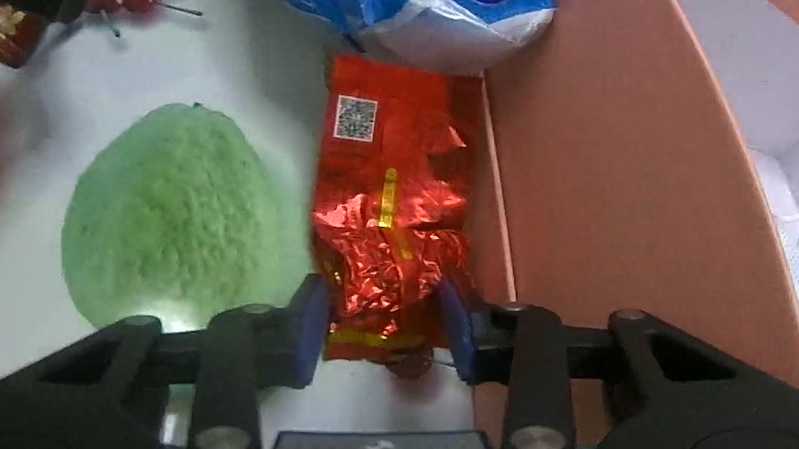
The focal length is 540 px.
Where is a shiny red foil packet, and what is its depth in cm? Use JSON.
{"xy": [395, 169], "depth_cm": 18.6}
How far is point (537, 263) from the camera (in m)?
0.158
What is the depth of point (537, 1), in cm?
17.0
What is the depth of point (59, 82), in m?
0.179
